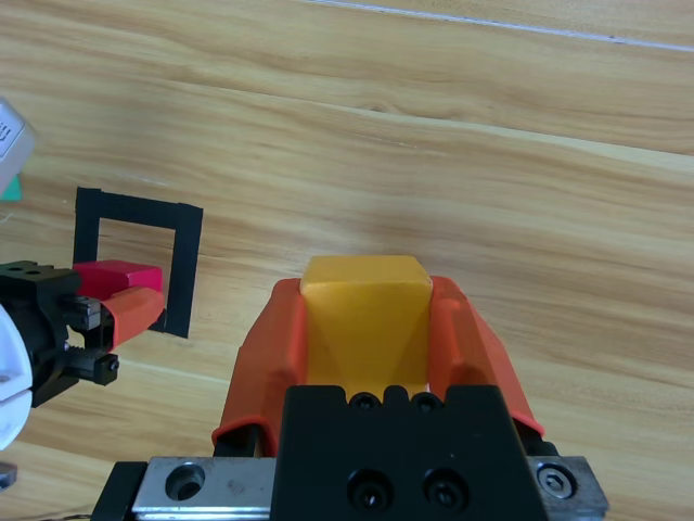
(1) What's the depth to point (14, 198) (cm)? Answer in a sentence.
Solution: Along the camera's viewing axis, point (14, 198) is 32.6 cm out.
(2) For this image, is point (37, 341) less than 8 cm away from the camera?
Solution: No.
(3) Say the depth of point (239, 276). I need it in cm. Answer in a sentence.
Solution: Along the camera's viewing axis, point (239, 276) is 32.2 cm out.
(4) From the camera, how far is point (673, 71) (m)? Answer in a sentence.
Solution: Point (673, 71) lies at roughly 0.275 m from the camera.
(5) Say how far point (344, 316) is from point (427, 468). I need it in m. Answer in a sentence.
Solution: The real-world distance between point (344, 316) and point (427, 468) is approximately 0.068 m.
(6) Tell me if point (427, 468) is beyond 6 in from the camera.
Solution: No.
